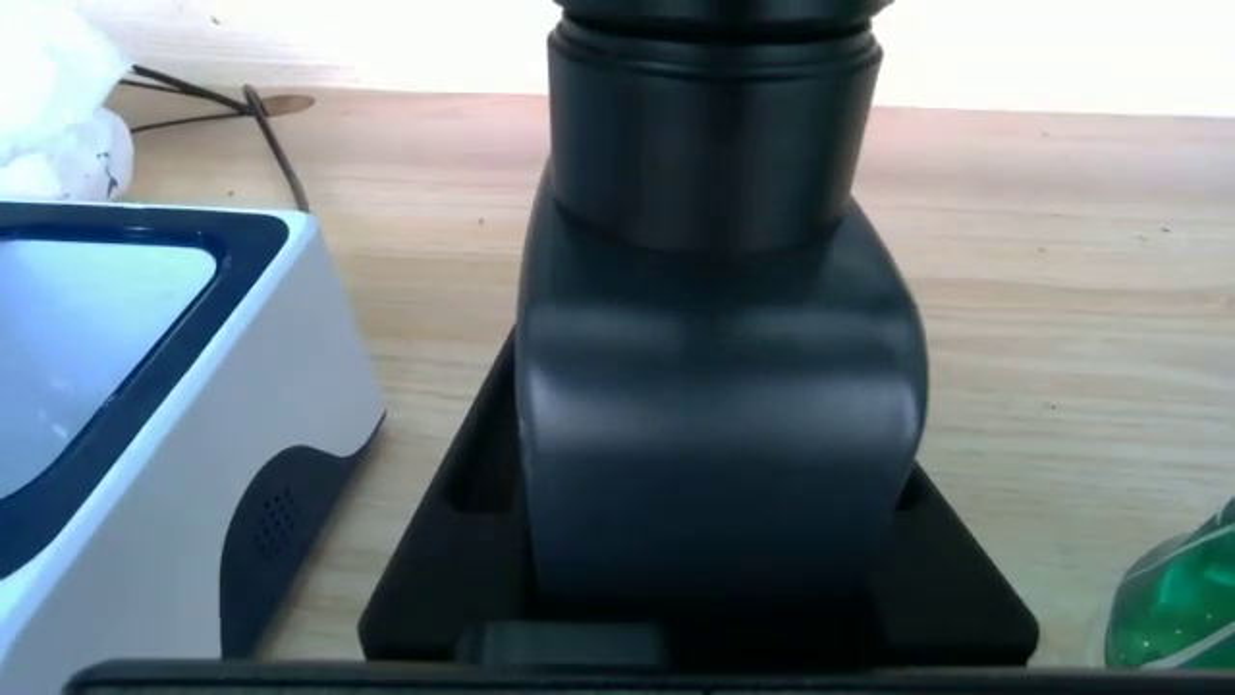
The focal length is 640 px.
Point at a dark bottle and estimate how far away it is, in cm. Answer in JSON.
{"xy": [722, 344], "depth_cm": 5.7}
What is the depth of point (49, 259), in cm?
14.6
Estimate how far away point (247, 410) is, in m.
0.13
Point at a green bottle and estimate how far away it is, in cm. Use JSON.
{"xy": [1172, 607], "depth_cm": 10.6}
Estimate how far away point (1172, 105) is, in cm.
40.1
